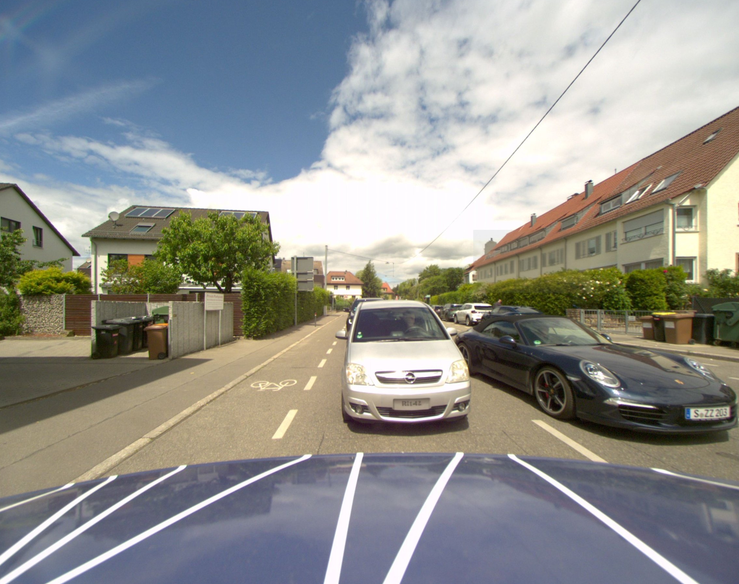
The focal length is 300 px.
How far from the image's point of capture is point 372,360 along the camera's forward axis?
372cm

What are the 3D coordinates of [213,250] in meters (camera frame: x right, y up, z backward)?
(-6.72, 1.78, -12.48)

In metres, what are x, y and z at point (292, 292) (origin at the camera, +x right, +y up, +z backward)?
(-4.68, -0.04, -17.43)

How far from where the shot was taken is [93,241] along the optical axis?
72.5 ft

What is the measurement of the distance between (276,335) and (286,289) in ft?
8.49

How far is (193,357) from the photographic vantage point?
8.74 metres

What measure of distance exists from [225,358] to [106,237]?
20900 mm

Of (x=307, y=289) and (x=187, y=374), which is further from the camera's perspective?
(x=307, y=289)

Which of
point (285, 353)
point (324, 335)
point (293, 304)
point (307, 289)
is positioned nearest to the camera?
point (285, 353)

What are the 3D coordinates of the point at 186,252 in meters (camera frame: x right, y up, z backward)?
(-7.60, 1.62, -12.01)

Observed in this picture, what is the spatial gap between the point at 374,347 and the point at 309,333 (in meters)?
11.6

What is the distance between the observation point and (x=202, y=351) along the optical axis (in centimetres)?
947

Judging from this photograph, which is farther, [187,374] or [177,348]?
[177,348]

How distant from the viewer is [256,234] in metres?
13.6

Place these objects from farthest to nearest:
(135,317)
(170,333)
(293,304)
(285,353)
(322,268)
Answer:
(322,268)
(293,304)
(135,317)
(285,353)
(170,333)

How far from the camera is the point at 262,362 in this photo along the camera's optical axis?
27.6 ft

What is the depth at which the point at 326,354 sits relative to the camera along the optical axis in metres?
9.96

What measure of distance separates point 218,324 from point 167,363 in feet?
9.70

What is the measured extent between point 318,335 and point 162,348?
26.9 ft

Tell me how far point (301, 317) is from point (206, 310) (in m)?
12.0

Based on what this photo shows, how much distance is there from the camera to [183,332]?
8.61 m

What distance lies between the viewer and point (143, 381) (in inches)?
247

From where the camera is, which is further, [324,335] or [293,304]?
[293,304]
